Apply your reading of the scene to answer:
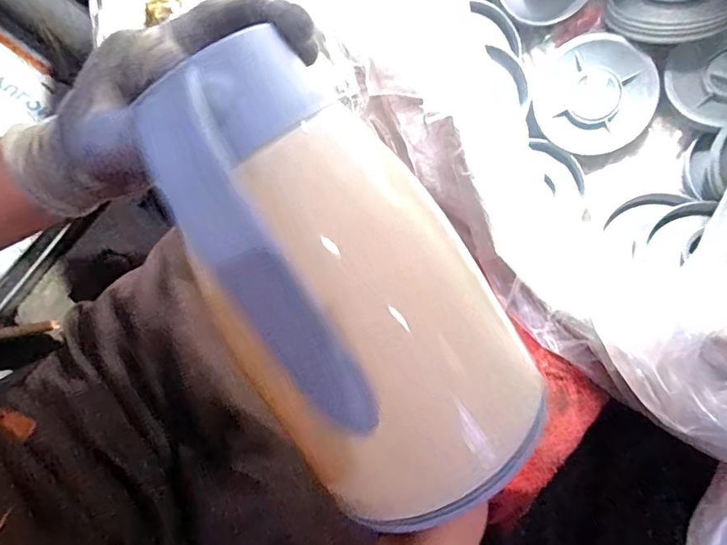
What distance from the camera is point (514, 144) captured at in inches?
25.29

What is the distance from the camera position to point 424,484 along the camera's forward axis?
0.757 ft

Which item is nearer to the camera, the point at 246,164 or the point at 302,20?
the point at 246,164

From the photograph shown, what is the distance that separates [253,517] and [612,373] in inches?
13.07

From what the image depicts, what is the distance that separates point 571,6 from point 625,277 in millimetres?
335

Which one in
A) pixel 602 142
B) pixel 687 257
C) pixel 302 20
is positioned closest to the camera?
pixel 302 20

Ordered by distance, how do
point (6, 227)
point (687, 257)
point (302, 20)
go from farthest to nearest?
1. point (687, 257)
2. point (6, 227)
3. point (302, 20)

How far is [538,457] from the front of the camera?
45.1 cm

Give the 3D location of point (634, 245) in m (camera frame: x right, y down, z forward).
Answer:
(0.320, -0.031, 0.591)

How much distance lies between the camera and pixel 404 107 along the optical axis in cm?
49.6

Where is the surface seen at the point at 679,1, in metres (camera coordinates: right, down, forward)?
(0.360, -0.309, 0.570)

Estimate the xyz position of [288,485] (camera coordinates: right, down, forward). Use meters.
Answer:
(-0.062, 0.176, 0.403)

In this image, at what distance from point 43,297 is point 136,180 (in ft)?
2.020

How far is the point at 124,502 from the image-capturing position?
362 millimetres

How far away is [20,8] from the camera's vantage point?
0.789 m

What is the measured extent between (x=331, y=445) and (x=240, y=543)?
0.210 m

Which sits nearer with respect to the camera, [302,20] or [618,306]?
[302,20]

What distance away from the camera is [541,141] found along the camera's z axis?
62.6 centimetres

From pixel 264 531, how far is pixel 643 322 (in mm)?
447

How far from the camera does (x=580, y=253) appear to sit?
0.619m

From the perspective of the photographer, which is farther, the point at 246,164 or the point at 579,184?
the point at 579,184

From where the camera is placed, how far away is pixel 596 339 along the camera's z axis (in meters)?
0.450

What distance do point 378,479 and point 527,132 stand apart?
0.526m
